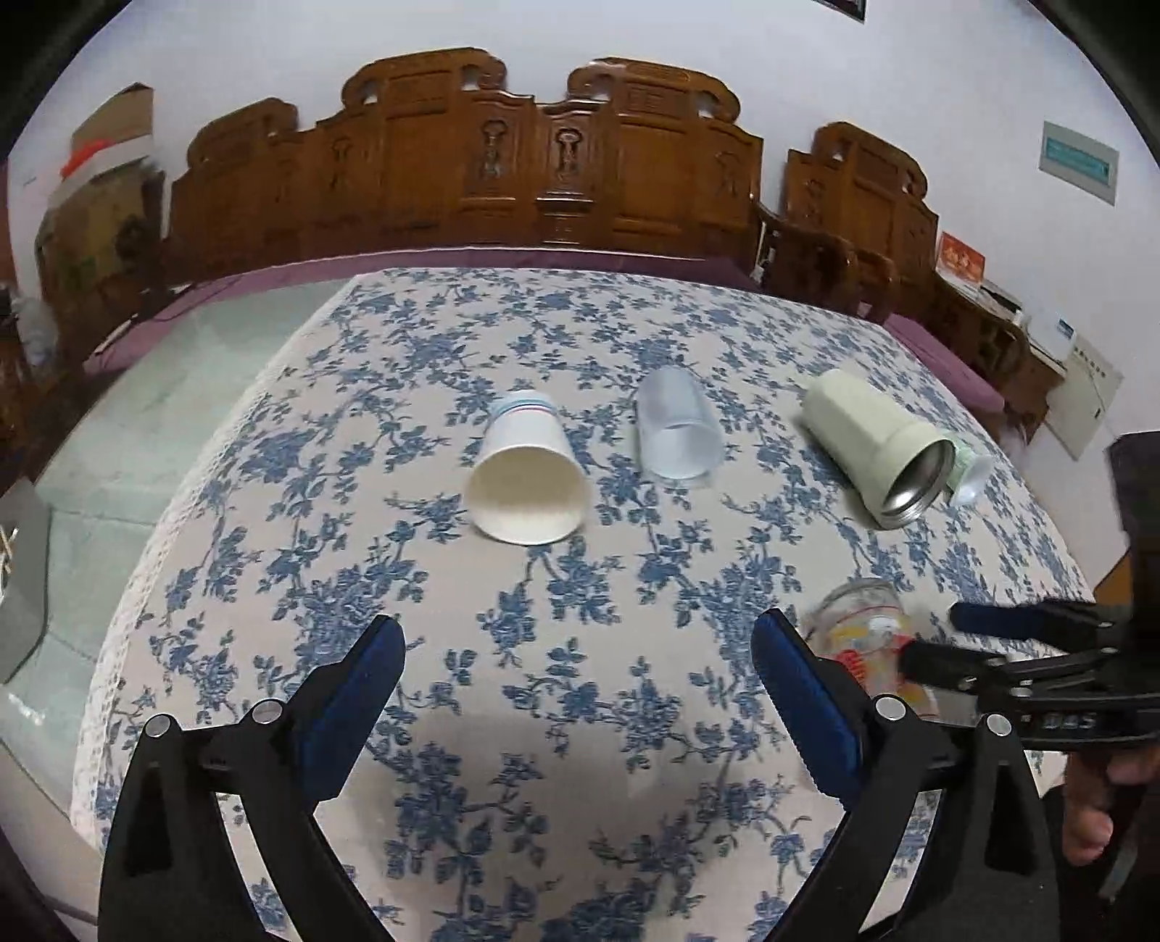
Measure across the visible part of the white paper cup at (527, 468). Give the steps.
True span ≈ 6.3 cm
Edge pixels: (478, 453), (588, 488)
Apparent span = √((588 - 478)² + (488 - 453)²) = 115 px
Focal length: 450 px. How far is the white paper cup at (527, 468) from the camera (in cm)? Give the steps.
Distance = focal length · true span / apparent span = 450 · 6.3 / 115 = 24.7 cm
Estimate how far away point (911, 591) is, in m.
0.259
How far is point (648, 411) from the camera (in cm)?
30.9
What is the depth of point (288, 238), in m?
1.046
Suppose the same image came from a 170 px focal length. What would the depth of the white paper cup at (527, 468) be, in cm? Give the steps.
Distance = focal length · true span / apparent span = 170 · 6.3 / 115 = 9.3 cm
